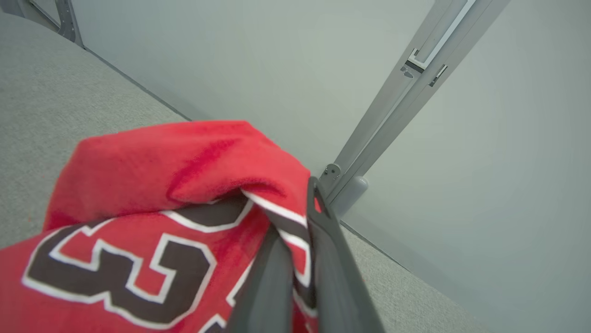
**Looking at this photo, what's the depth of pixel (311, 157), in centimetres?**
Roughly 54 cm.

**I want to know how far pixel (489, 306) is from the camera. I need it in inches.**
Roughly 21 in.

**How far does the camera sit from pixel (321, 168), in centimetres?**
Roughly 55 cm.

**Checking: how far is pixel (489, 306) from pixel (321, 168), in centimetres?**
Roughly 53 cm.

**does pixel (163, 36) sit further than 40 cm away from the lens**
Yep.

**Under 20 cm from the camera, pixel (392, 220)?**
Nope.

